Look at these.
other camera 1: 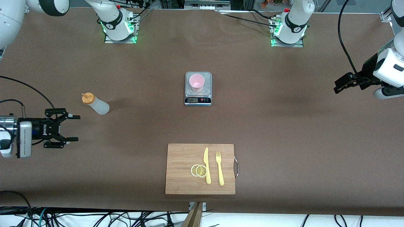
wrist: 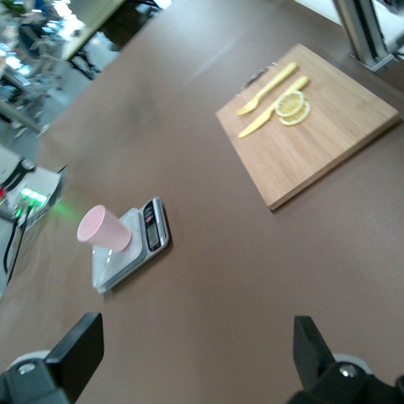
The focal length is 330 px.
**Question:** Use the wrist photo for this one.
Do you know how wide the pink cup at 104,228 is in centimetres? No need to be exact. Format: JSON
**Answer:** {"result_cm": 7}

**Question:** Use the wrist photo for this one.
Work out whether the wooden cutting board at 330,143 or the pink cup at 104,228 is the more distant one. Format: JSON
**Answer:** {"result": "pink cup"}

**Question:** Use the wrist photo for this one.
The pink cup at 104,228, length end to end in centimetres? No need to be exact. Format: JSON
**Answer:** {"result_cm": 10}

